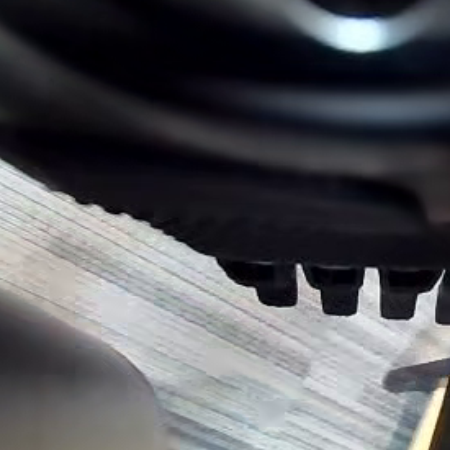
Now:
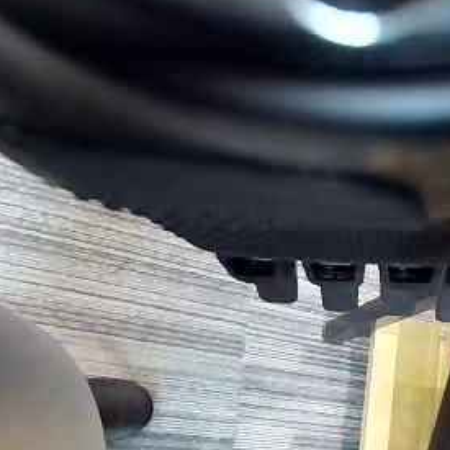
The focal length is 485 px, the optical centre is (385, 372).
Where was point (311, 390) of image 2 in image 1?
[357, 429]
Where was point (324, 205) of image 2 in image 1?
on the gripper
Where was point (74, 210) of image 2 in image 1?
hidden
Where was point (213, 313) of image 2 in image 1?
[291, 330]
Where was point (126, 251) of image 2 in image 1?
hidden
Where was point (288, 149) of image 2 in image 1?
on the gripper
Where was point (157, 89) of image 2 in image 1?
on the gripper
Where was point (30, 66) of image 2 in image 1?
on the gripper
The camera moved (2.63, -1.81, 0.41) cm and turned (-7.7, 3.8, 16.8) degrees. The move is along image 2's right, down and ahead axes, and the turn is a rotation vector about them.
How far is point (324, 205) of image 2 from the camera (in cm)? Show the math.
Match in image 1: it moves with the camera, so can't triangulate
Depth ≈ 5.3 cm
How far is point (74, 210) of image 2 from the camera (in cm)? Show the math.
Match in image 1: hidden, so can't triangulate
Depth ≈ 49.1 cm
